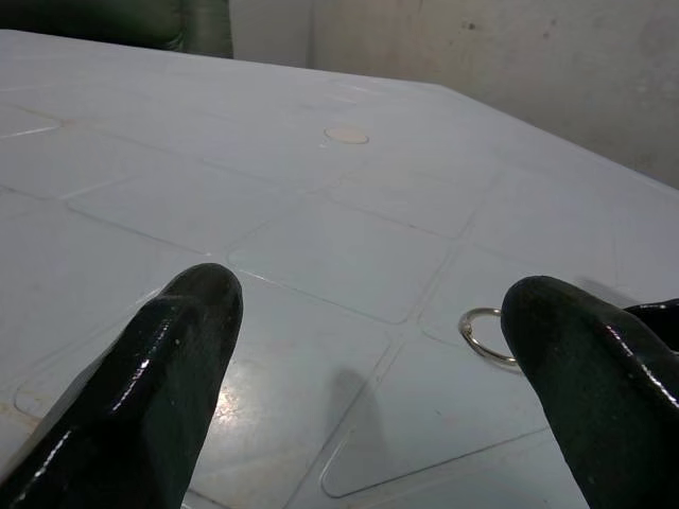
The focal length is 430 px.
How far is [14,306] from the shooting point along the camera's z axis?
0.185 m

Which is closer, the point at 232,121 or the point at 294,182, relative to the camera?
the point at 294,182

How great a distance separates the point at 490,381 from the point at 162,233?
0.640 ft

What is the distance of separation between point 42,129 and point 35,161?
0.222 feet

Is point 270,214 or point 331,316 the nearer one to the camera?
point 331,316

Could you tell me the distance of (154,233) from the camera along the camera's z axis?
0.251 m

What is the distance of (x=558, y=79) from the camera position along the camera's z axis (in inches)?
33.78

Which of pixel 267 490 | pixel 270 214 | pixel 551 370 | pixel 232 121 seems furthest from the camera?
pixel 232 121

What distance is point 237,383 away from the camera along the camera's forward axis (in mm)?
173

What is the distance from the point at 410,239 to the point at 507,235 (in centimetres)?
8.6

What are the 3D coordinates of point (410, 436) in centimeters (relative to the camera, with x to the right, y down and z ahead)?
(2.4, 7.1, 16.6)

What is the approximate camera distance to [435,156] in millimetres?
474

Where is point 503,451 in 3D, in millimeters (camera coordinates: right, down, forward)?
(61, 78, 168)

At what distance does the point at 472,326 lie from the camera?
0.231 m

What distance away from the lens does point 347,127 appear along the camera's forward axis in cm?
50.7

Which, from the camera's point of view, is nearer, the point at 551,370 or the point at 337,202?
the point at 551,370

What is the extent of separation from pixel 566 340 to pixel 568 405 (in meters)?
0.012

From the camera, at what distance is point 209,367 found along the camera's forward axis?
0.081 meters

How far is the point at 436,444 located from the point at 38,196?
26.7cm

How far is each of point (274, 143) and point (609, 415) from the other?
15.43 inches

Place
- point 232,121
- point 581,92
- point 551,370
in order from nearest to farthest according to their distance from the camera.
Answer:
point 551,370, point 232,121, point 581,92

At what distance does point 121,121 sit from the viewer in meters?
0.397

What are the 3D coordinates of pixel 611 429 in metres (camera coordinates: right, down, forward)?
(0.041, 0.028, 0.067)
